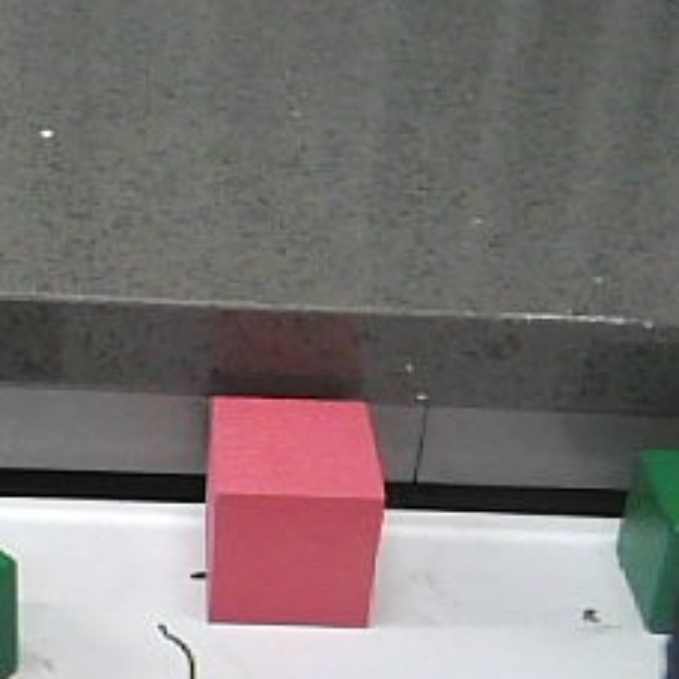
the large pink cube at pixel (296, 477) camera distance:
51.3 centimetres
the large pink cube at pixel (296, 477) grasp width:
6.0 centimetres
